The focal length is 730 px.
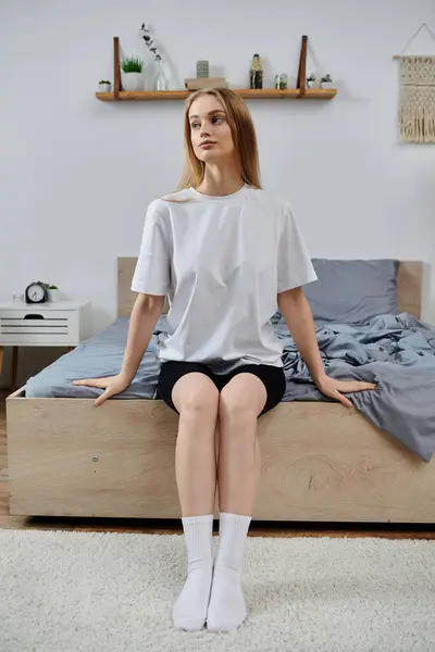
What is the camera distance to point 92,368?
2.26 meters

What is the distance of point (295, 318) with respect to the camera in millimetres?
1915

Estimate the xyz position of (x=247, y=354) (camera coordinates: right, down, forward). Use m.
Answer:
(0.07, 0.07, 1.81)

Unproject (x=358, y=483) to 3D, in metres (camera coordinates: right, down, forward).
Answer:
(0.39, 0.44, 2.04)

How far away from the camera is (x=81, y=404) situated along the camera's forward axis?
2.04 meters

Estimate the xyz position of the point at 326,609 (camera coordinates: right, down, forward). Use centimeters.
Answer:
(24, 63, 161)

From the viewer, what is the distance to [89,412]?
2.04 meters

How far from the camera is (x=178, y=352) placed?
1841 millimetres

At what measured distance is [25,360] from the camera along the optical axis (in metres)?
3.97

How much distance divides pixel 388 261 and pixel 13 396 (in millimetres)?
2276

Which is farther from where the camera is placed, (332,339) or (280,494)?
(332,339)

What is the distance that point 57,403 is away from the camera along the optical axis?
204cm

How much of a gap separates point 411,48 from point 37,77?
194 cm

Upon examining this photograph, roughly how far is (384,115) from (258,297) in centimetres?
234

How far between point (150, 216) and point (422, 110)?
94.4 inches

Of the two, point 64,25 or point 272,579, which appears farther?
point 64,25

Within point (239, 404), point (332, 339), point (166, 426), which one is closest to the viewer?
point (239, 404)

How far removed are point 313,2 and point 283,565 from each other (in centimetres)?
293

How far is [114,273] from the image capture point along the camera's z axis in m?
3.91

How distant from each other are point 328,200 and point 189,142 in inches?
81.1

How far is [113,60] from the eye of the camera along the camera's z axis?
3762 mm

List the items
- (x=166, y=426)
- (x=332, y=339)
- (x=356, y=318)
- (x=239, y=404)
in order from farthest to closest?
(x=356, y=318) > (x=332, y=339) > (x=166, y=426) > (x=239, y=404)

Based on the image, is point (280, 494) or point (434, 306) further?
point (434, 306)
